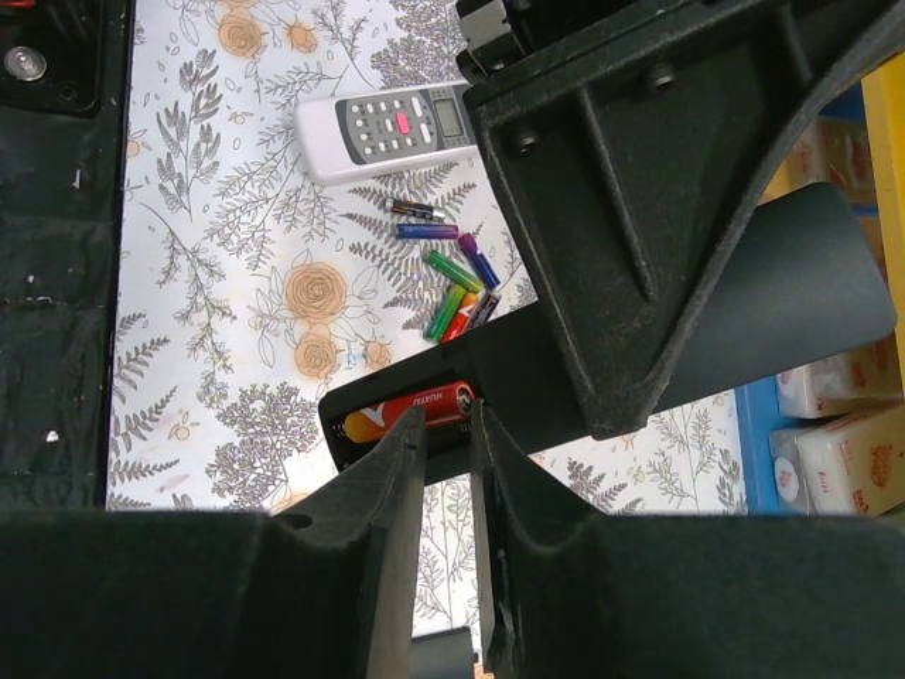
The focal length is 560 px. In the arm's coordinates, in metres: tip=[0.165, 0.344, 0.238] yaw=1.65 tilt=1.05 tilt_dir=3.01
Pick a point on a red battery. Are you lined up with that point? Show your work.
Red battery: at (447, 403)
Spot straight below the gripper: (442, 417)
Error right in the picture ≈ 0.001 m
Error up in the picture ≈ 0.004 m
Picture right, in the arm's axes = (cos(yaw), sin(yaw)) = (cos(1.65), sin(1.65)) = (-0.079, 0.997)
Picture up, in the arm's axes = (-sin(yaw), cos(yaw)) = (-0.997, -0.079)
Move = error right · picture right + error up · picture up = 0.001 · (-0.079, 0.997) + 0.004 · (-0.997, -0.079) = (-0.004, 0.001) m
Goal = tip + move = (0.165, 0.344) + (-0.004, 0.001) = (0.161, 0.345) m
Distance to move = √((-0.004)² + 0.001²) = 0.004 m
Lined up (within 0.02 m)? 0.004 < 0.02, so yes
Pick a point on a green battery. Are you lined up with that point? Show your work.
Green battery: at (444, 265)
Spot straight below the gripper: (442, 417)
Error right in the picture ≈ 0.068 m
Error up in the picture ≈ 0.106 m
Picture right, in the arm's axes = (cos(yaw), sin(yaw)) = (cos(1.65), sin(1.65)) = (-0.079, 0.997)
Picture up, in the arm's axes = (-sin(yaw), cos(yaw)) = (-0.997, -0.079)
Move = error right · picture right + error up · picture up = 0.068 · (-0.079, 0.997) + 0.106 · (-0.997, -0.079) = (-0.111, 0.059) m
Goal = tip + move = (0.165, 0.344) + (-0.111, 0.059) = (0.054, 0.403) m
Distance to move = √((-0.111)² + 0.059²) = 0.126 m
Lined up (within 0.02 m)? 0.126 ≥ 0.02, so no
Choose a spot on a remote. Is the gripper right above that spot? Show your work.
Remote: at (390, 130)
Spot straight below the gripper: (442, 417)
Error right in the picture ≈ 0.025 m (measured parallel to the ground, though from here the point appears left of the landing spot)
Error up in the picture ≈ 0.192 m
Picture right, in the arm's axes = (cos(yaw), sin(yaw)) = (cos(1.65), sin(1.65)) = (-0.079, 0.997)
Picture up, in the arm's axes = (-sin(yaw), cos(yaw)) = (-0.997, -0.079)
Move = error right · picture right + error up · picture up = 0.025 · (-0.079, 0.997) + 0.192 · (-0.997, -0.079) = (-0.193, 0.010) m
Goal = tip + move = (0.165, 0.344) + (-0.193, 0.010) = (-0.028, 0.354) m
Distance to move = √((-0.193)² + 0.010²) = 0.193 m
Lined up (within 0.02 m)? 0.193 ≥ 0.02, so no
